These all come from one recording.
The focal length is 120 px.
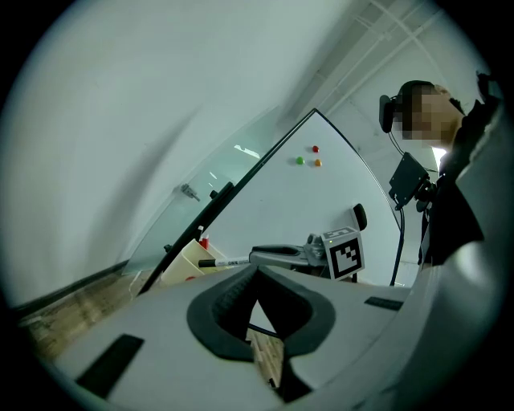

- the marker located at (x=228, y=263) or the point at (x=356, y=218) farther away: the point at (x=356, y=218)
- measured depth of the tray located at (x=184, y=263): 19.5 cm
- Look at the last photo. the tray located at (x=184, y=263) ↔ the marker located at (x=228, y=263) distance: 8.5 cm
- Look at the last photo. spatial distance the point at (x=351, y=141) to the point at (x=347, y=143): 239.9 cm
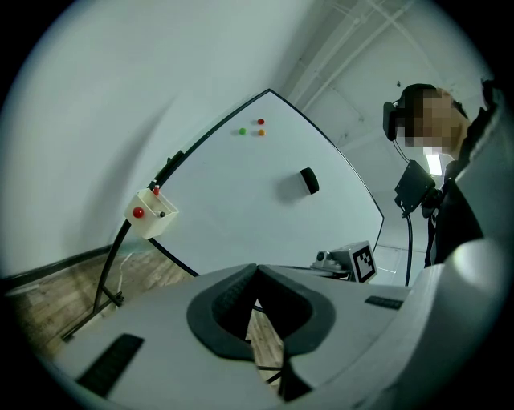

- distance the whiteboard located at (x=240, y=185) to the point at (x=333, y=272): 37.5 cm
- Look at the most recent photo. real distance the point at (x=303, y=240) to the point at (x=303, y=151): 40.6 cm
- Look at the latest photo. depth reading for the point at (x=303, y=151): 51.9 cm
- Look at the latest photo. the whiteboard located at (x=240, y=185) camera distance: 43.4 cm
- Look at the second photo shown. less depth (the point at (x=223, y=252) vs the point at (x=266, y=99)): the point at (x=223, y=252)
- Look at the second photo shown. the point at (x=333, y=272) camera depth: 14.8 cm
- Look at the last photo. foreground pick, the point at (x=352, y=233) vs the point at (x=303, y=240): the point at (x=303, y=240)
